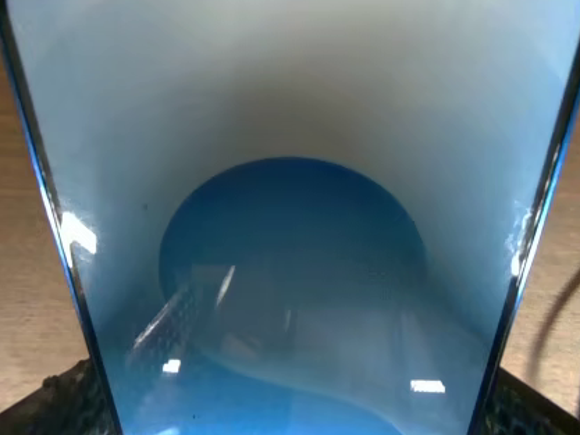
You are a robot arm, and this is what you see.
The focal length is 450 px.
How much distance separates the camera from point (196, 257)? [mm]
~73 mm
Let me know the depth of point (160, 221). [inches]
~2.8 in
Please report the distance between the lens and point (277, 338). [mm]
~79 mm
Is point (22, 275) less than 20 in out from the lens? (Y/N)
Y
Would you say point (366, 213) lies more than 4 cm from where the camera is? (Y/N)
Y
